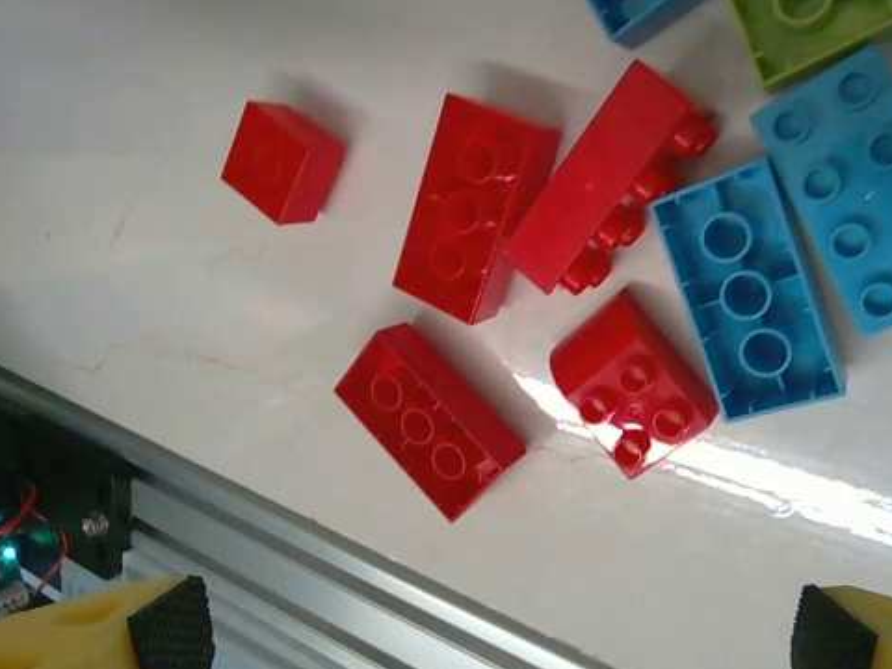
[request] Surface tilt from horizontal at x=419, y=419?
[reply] about 2 deg
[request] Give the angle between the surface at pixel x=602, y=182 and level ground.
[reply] about 2 deg
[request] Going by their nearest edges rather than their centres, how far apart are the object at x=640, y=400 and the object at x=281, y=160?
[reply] about 10.0 cm
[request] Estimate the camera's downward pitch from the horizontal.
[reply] about 57 deg
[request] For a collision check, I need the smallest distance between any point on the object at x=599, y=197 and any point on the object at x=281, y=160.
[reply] about 8.1 cm
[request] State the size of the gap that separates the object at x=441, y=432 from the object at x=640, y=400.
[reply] about 2.9 cm
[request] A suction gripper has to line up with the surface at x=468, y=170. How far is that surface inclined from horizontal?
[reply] about 2 deg
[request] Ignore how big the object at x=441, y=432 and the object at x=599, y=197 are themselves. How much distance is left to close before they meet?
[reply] about 5.5 cm
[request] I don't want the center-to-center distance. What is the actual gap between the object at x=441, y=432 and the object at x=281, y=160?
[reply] about 4.9 cm
